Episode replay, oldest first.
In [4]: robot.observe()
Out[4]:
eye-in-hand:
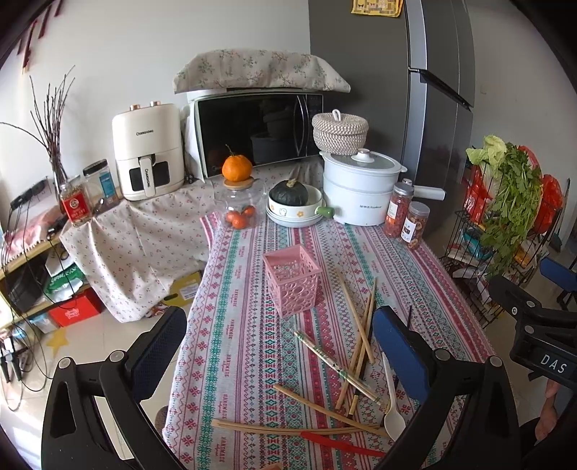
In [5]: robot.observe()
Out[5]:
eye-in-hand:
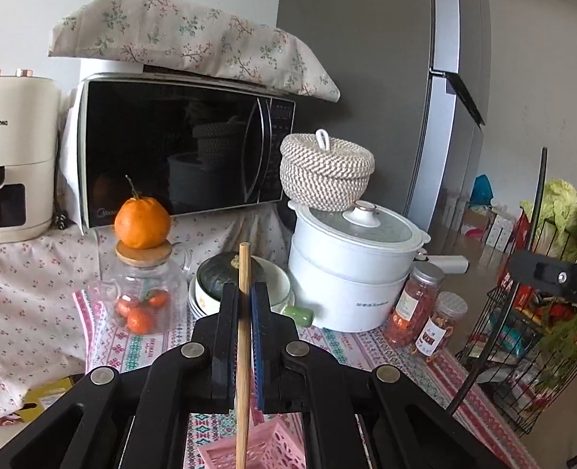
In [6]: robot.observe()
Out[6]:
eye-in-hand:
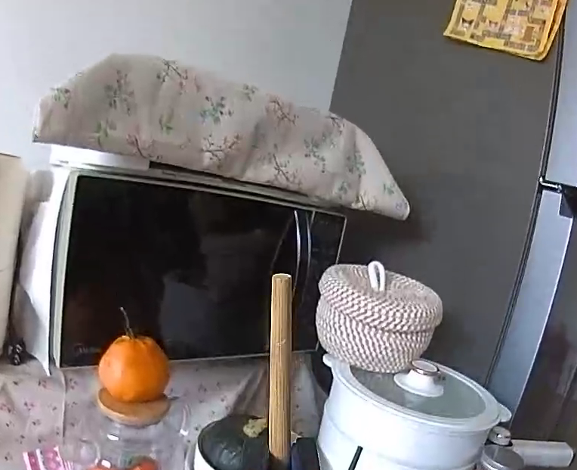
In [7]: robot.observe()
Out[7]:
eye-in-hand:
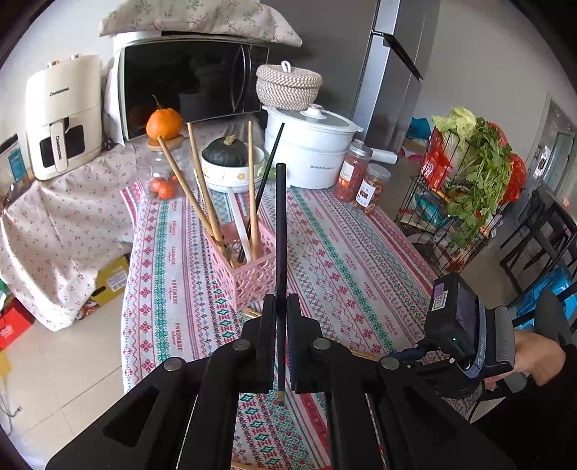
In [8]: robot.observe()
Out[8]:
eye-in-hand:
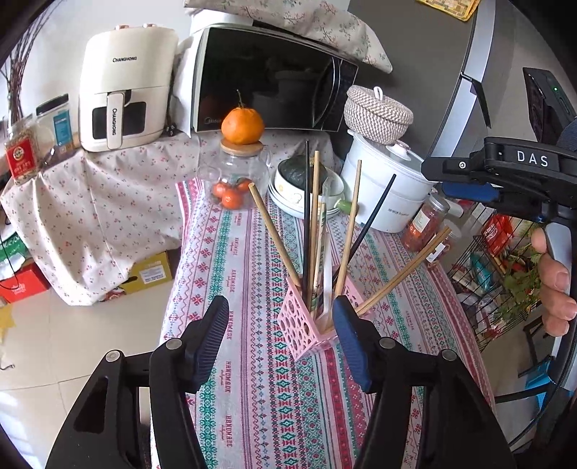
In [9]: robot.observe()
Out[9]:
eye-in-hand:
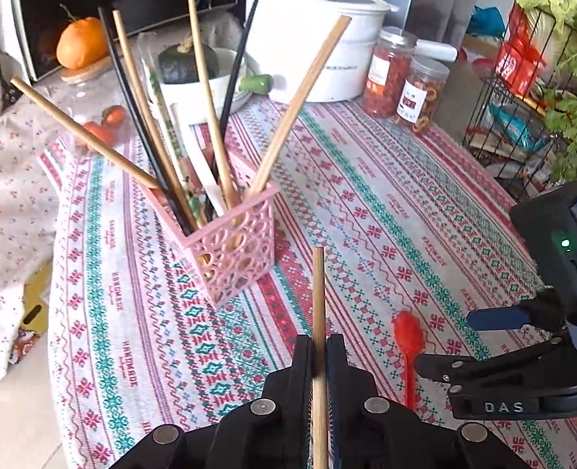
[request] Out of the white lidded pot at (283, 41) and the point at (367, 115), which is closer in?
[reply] Checking the white lidded pot at (283, 41) against the point at (367, 115), the one with less depth is the white lidded pot at (283, 41).
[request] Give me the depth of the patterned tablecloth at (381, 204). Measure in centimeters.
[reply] The patterned tablecloth at (381, 204) sits 35.4 centimetres from the camera.
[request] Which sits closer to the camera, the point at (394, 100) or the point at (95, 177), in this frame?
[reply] Weighing the point at (394, 100) against the point at (95, 177) for camera distance, the nearer is the point at (95, 177).
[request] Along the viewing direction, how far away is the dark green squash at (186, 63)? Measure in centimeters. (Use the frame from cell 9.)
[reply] Measured from the camera, the dark green squash at (186, 63) is 37.7 centimetres away.
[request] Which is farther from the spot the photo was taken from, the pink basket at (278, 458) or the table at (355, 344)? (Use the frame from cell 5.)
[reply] Of the pink basket at (278, 458) and the table at (355, 344), the camera is farther from the table.
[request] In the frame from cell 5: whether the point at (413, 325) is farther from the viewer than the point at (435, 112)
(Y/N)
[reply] N
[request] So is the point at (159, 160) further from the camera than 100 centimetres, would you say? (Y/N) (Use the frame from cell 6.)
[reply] N
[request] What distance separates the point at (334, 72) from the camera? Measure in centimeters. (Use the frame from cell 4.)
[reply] From where the picture was taken, the point at (334, 72) is about 59.6 centimetres away.
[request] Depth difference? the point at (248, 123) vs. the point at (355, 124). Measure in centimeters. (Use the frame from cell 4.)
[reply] From the camera, the point at (248, 123) is more distant than the point at (355, 124) by 8.8 centimetres.
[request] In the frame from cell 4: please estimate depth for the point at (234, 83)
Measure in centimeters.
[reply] The camera sees the point at (234, 83) at a depth of 48.9 centimetres.
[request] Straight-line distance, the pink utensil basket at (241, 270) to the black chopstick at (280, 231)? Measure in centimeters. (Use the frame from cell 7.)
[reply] The actual distance between the pink utensil basket at (241, 270) and the black chopstick at (280, 231) is close to 11.4 centimetres.
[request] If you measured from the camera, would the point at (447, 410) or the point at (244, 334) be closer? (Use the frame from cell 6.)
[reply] Measured from the camera, the closer of the point at (447, 410) and the point at (244, 334) is the point at (447, 410).
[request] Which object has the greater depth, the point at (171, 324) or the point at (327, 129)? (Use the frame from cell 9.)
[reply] Comparing how far the point at (171, 324) and the point at (327, 129) are from the camera, the farther is the point at (327, 129).
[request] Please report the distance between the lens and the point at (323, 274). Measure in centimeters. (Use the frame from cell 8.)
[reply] The point at (323, 274) lies at roughly 24.9 centimetres from the camera.
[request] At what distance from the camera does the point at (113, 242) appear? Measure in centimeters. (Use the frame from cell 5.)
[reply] The estimated depth of the point at (113, 242) from the camera is 48.1 centimetres.
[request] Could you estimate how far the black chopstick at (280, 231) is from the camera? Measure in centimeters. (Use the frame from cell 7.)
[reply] Seen from the camera, the black chopstick at (280, 231) lies at a depth of 13.8 centimetres.
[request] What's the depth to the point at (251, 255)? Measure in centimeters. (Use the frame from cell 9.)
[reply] Along the camera's viewing axis, the point at (251, 255) is 25.0 centimetres out.
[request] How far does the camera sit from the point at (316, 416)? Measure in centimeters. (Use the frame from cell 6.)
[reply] The camera's distance to the point at (316, 416) comes out to 86.3 centimetres.
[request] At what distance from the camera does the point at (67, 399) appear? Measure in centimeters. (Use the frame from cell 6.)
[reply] The camera's distance to the point at (67, 399) comes out to 56.5 centimetres.
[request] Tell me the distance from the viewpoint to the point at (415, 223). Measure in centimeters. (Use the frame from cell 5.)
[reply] Measured from the camera, the point at (415, 223) is 68.3 centimetres away.
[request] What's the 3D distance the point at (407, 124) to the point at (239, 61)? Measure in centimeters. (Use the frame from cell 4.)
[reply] The direct distance between the point at (407, 124) and the point at (239, 61) works out to 59.6 centimetres.
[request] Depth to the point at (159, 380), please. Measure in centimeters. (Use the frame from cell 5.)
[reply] The camera's distance to the point at (159, 380) comes out to 6.4 centimetres.
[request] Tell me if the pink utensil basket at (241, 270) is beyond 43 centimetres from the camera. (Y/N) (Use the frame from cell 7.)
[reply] N
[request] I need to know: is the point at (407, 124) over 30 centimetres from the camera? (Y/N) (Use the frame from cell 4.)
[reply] Y
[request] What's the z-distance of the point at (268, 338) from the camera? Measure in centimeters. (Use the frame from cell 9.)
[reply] The camera is separated from the point at (268, 338) by 24.8 centimetres.
